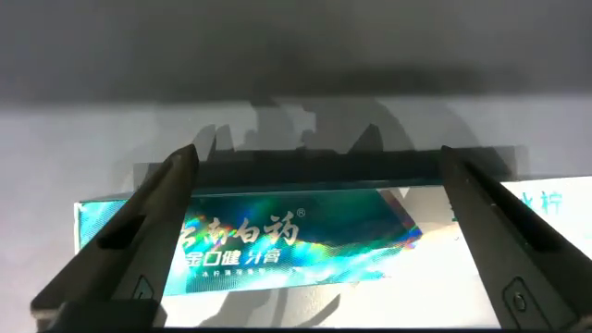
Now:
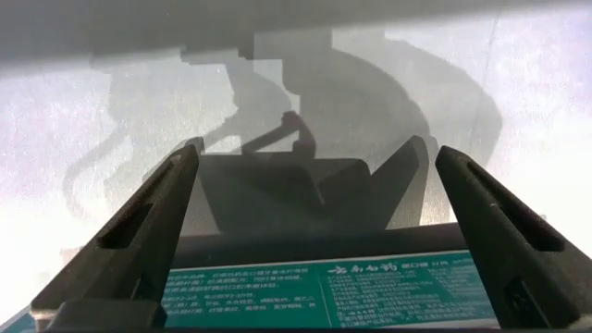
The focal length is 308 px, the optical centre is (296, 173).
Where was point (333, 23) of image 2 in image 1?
[346, 99]
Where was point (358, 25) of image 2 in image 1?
[365, 102]
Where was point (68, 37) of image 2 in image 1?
[146, 90]
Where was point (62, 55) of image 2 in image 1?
[139, 102]
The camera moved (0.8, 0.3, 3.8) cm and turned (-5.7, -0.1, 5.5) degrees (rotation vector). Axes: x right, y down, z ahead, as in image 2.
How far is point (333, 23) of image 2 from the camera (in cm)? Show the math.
Match in image 1: (346, 99)
Lens distortion: small
Corrected for the turn = (346, 99) rotated by (5.7, 0.1, -5.5) degrees = (339, 61)
Shift in y = 61 - 23 = 38 px
Pixels from centre = 61 - 173 = -112 px
Depth = (focal length * move down - pixels from centre * move ahead) / shift = (308 * 0.3 - (-112) * 3.8) / 38 = (92.4 - (-425.6)) / 38 = 518 / 38 = 13.6 cm
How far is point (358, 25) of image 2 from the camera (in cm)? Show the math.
Match in image 1: (365, 102)
Lens distortion: small
Corrected for the turn = (365, 102) rotated by (5.7, 0.1, -5.5) degrees = (359, 62)
Shift in y = 62 - 25 = 37 px
Pixels from centre = 62 - 173 = -111 px
Depth = (focal length * move down - pixels from centre * move ahead) / shift = (308 * 0.3 - (-111) * 3.8) / 37 = (92.4 - (-421.8)) / 37 = 514.2 / 37 = 13.9 cm
